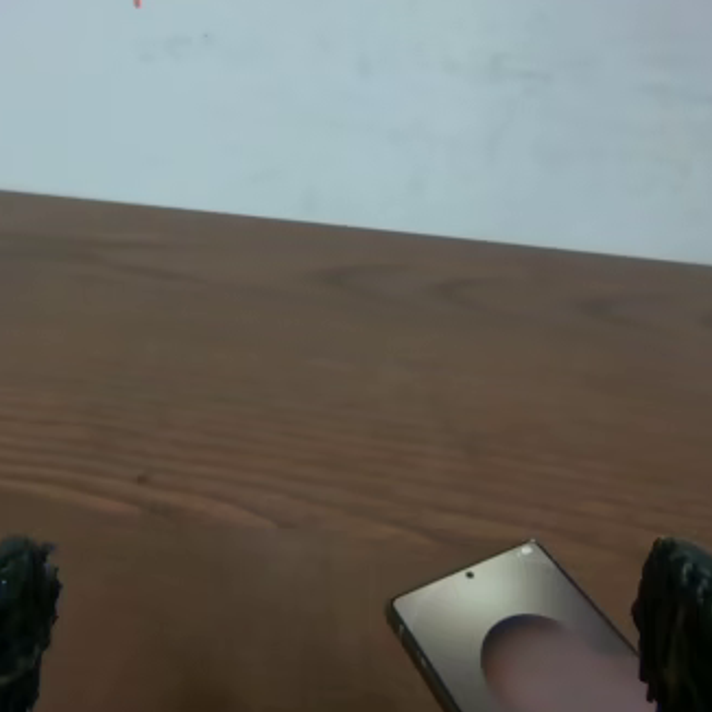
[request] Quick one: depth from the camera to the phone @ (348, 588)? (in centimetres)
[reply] The depth is 29.9 cm.
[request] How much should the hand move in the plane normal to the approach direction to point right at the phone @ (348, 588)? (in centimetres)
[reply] Move the gripper 0.1 cm to the left and 15.8 cm down.
